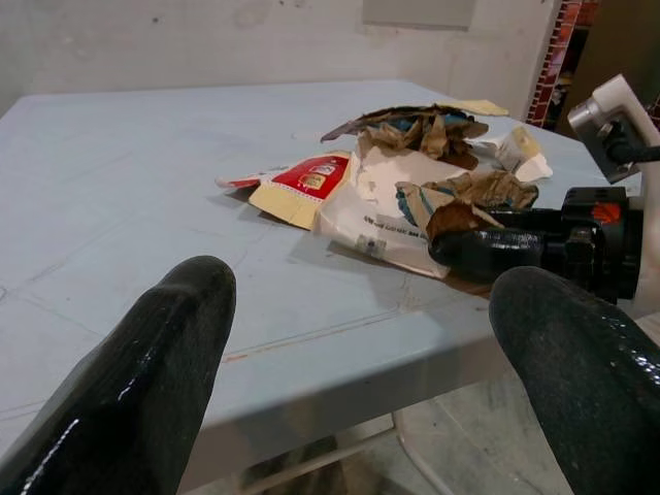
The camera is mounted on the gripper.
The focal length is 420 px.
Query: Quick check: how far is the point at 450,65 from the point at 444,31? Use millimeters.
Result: About 80 millimeters.
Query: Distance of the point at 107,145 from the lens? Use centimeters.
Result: Looks like 48.8 centimeters.
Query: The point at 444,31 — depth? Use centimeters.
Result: Depth: 97.4 centimeters.
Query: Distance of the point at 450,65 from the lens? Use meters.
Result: It's roughly 1.020 meters from the lens.
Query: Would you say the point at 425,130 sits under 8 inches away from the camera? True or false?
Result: False.
